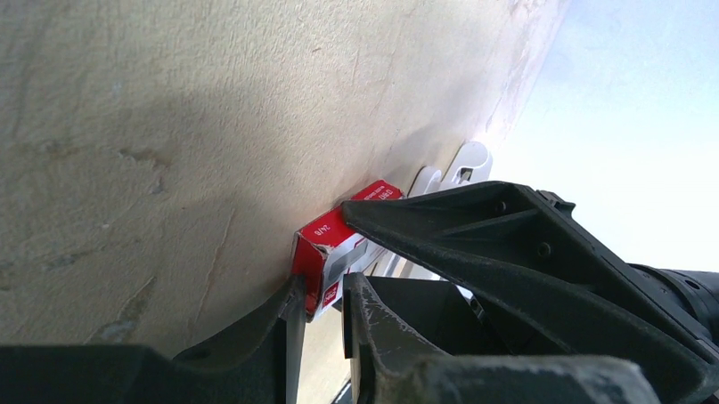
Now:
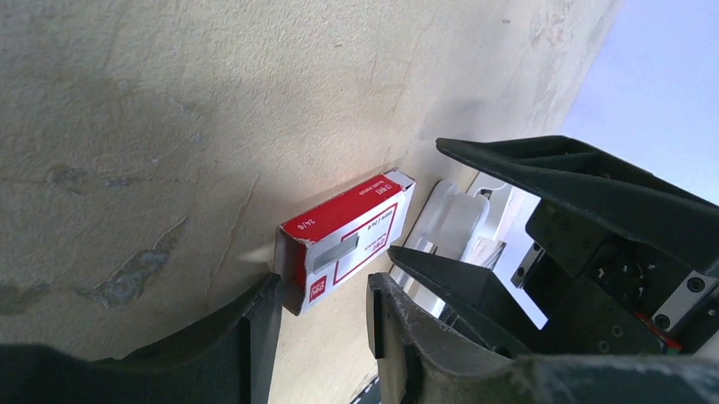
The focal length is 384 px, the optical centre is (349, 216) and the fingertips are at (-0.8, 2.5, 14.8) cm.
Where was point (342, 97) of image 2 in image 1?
[323, 105]
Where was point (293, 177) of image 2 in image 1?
[274, 202]
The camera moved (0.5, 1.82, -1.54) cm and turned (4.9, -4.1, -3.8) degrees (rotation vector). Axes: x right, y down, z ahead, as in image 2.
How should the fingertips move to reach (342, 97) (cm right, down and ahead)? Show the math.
Same point in image 1: (323, 105)
Lens distortion: small
With the camera's turn undone = (323, 105) rotated by (-4.9, 4.1, 3.8) degrees = (357, 139)
Disparity in y = 139 − 97 = 42 px
Pixels from centre = 139 − 216 = -77 px
Depth = (focal length × move down − pixels from centre × move ahead) / disparity = (384 × 1.82 − (-77) × (-1.54)) / 42 = (698.88 − 118.58) / 42 = 580.3 / 42 = 13.8 cm
Right of the camera = (x − centre x) × depth / focal length = (342 − 349) × 13.8 / 384 = -0.3 cm
Down from the camera = (y − centre y) × depth / focal length = (97 − 216) × 13.8 / 384 = -4.3 cm
From the fingertips = (right, down, depth) − fingertips = (-0.3, -4.3, 13.8) − (-0.8, 2.5, 14.8) = (0.5, -6.8, -1.0) cm
Between the fingers? no
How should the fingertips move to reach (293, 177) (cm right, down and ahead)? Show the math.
Same point in image 1: (274, 202)
Lens distortion: small
With the camera's turn undone = (274, 202) rotated by (-4.9, 4.1, 3.8) degrees = (302, 231)
Disparity in y = 231 − 177 = 54 px
Pixels from centre = 231 − 216 = 15 px
Depth = (focal length × move down − pixels from centre × move ahead) / disparity = (384 × 1.82 − 15 × (-1.54)) / 54 = (698.88 − (-23.1)) / 54 = 721.98 / 54 = 13.4 cm
Right of the camera = (x − centre x) × depth / focal length = (293 − 349) × 13.4 / 384 = -2.0 cm
Down from the camera = (y − centre y) × depth / focal length = (177 − 216) × 13.4 / 384 = -1.4 cm
From the fingertips = (right, down, depth) − fingertips = (-2.0, -1.4, 13.4) − (-0.8, 2.5, 14.8) = (-1.2, -3.9, -1.4) cm
Between the fingers? no
